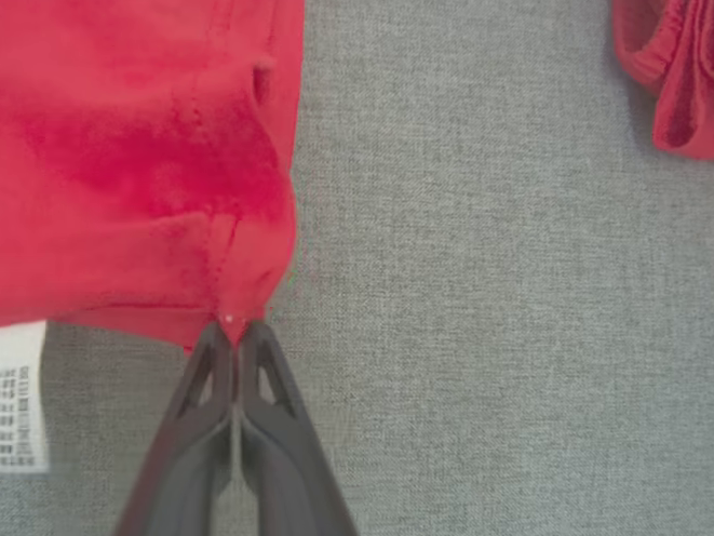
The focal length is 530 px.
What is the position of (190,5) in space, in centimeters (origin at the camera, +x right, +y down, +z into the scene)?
(-5.3, -8.3, 16.9)

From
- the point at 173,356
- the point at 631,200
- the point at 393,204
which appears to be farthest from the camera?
the point at 631,200

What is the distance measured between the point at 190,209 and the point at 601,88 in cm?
14.4

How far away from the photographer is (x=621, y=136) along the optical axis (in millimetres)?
198

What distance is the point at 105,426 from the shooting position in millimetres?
136

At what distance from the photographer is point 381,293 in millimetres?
163

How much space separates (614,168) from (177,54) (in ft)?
0.478

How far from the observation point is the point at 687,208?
20.2 centimetres

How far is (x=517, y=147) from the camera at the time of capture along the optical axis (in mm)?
185

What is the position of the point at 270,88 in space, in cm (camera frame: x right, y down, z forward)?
(-2.7, -5.5, 16.4)

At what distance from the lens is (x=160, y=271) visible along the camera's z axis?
137mm

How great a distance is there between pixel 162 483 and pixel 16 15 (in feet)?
0.532

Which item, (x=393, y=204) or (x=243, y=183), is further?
(x=393, y=204)

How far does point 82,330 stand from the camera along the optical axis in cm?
13.8

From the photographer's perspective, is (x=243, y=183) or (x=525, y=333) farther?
(x=525, y=333)

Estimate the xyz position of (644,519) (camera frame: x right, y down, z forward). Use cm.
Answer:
(9.3, 8.2, 18.2)

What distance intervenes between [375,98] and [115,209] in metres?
0.087

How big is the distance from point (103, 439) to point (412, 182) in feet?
0.393

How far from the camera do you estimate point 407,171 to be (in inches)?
6.78

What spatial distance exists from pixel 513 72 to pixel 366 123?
2.13 inches

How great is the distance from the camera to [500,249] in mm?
177

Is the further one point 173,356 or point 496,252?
point 496,252

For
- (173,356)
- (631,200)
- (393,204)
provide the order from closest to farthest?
(173,356), (393,204), (631,200)
